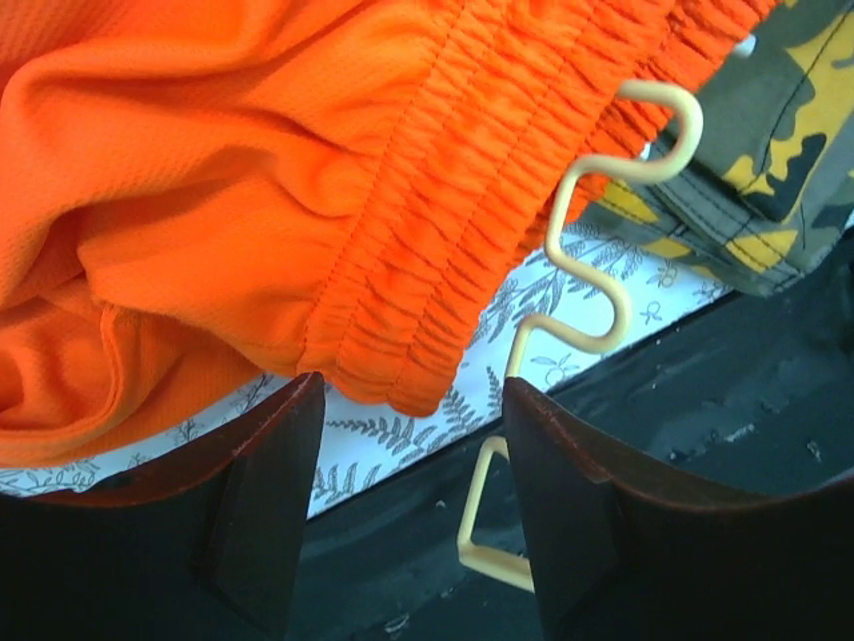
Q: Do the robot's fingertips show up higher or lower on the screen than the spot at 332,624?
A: higher
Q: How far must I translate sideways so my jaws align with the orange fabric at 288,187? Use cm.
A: left: 3.2
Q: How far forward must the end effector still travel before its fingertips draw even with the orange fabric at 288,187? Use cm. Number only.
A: 3.2
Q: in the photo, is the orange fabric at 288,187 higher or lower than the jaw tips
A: higher
